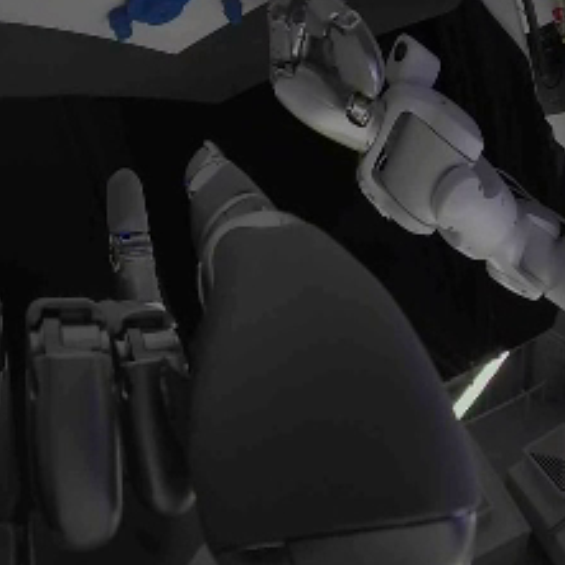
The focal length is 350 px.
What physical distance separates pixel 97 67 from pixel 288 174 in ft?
2.447

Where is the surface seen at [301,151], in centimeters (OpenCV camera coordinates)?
(6.6, -32.3, 103.8)

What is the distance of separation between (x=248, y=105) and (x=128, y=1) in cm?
80.4

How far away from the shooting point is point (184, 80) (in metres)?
0.553

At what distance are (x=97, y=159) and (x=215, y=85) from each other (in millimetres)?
337

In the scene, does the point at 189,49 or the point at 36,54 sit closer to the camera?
the point at 36,54

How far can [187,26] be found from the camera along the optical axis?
1.117 ft

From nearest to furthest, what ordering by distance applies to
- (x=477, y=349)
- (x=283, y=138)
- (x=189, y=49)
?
(x=189, y=49) → (x=283, y=138) → (x=477, y=349)

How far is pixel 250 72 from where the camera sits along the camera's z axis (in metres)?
0.682

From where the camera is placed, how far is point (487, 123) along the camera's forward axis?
1219 millimetres

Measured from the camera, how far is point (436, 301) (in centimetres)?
122.5

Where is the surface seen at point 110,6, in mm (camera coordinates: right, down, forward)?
(-139, -194, 230)

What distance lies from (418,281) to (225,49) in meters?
0.953

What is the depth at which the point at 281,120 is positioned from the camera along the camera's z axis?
1012mm

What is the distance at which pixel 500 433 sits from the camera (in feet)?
8.434

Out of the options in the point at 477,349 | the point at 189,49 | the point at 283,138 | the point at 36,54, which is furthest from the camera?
the point at 477,349

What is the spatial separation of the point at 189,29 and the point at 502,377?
3058 mm

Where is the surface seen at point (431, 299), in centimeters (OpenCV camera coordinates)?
(54.9, 5.1, 121.8)

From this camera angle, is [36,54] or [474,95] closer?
[36,54]

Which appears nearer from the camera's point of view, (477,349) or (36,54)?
(36,54)

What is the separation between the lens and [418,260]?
46.37 inches

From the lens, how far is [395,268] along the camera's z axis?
1.164 meters

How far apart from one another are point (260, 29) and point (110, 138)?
520 mm
